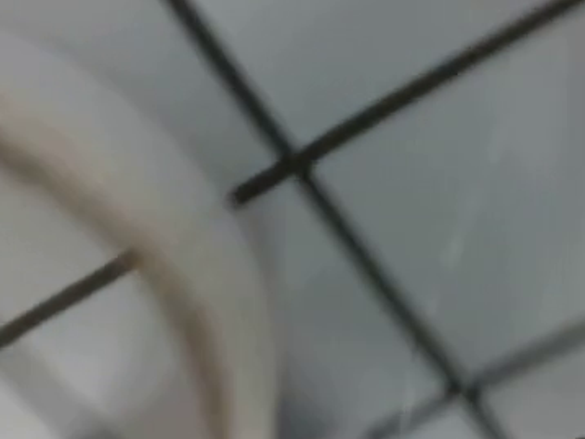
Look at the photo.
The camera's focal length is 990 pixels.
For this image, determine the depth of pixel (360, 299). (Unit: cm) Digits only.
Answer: 12
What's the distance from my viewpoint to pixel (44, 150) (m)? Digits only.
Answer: 0.09
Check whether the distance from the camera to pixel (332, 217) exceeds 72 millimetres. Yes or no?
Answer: yes
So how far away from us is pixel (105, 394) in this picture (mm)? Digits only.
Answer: 129
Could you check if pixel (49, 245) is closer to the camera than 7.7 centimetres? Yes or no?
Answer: no
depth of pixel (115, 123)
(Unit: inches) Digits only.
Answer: 4
